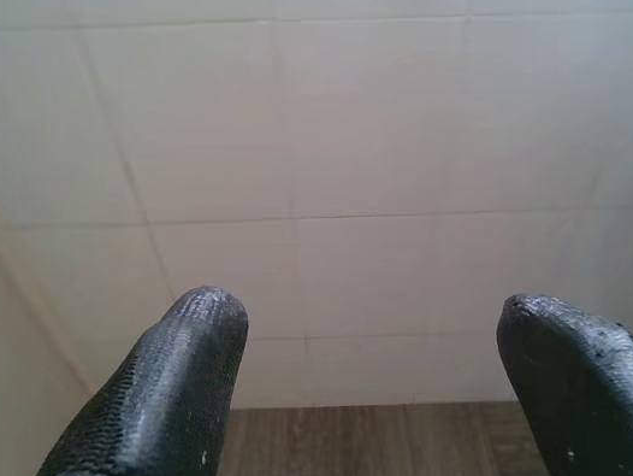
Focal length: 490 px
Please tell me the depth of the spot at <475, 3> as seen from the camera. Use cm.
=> Its depth is about 47cm.
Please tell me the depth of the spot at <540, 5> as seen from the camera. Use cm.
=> Its depth is about 47cm.
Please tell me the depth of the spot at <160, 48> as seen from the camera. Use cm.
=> Its depth is about 52cm.
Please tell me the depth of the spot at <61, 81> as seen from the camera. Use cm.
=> Its depth is about 54cm.
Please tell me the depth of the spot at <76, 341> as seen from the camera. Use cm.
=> Its depth is about 83cm.
